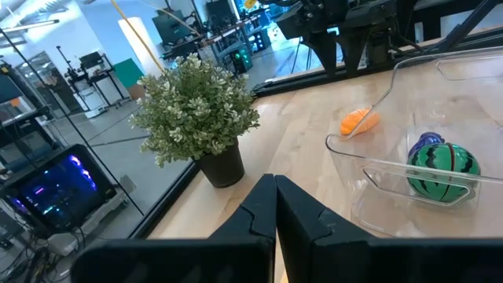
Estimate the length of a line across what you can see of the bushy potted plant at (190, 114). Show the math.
Actual span ≈ 15.6 cm
Edge pixels: (144, 98), (241, 133)
Span in the image = sqrt((241 - 144)^2 + (133 - 98)^2) = 103 px
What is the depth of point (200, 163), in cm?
42.0
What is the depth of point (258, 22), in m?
4.902
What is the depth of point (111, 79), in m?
5.028
